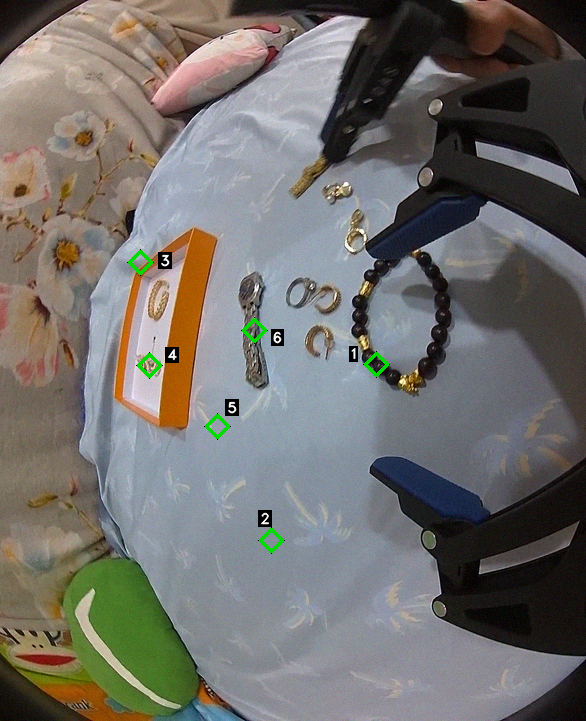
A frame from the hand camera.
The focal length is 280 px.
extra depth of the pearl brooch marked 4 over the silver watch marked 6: 5 inches.
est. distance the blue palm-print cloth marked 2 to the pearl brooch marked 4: 11 inches.
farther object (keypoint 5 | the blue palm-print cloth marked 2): Keypoint 5.
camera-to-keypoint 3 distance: 16 inches.
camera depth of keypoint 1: 5 inches.
